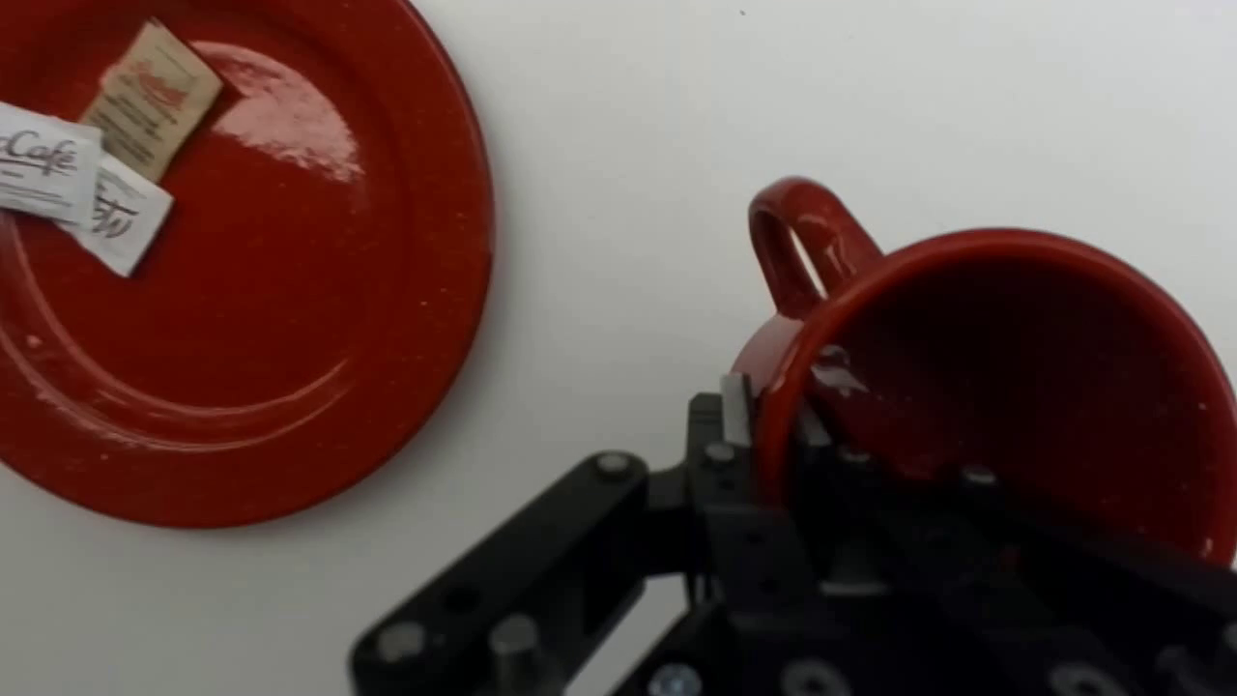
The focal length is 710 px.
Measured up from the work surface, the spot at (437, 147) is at 1.7 centimeters.
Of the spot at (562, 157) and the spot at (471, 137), the spot at (471, 137) is higher.
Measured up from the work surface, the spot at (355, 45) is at 1.7 centimeters.
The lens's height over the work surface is 31.2 centimeters.
